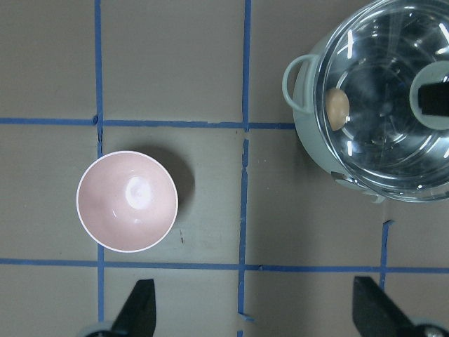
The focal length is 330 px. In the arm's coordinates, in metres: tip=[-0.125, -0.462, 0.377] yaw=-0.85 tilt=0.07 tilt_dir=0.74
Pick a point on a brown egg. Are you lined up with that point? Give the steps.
Brown egg: pixel (337, 102)
Where the gripper would land: (236, 194)
Gap right in the picture ≈ 0.141 m
Gap up in the picture ≈ 0.135 m
Picture right, in the arm's axes = (cos(yaw), sin(yaw)) = (cos(-0.85), sin(-0.85)) = (0.660, -0.751)
Picture up, in the arm's axes = (-sin(yaw), cos(yaw)) = (0.751, 0.660)
Move = gap right · picture right + gap up · picture up = 0.141 · (0.660, -0.751) + 0.135 · (0.751, 0.660) = (0.194, -0.017) m
New position = tip + move = (-0.125, -0.462) + (0.194, -0.017) = (0.069, -0.479) m
Length of the move = √(0.194² + (-0.017)²) = 0.195 m
Lined up (within 0.02 m)? 0.195 ≥ 0.02, so no
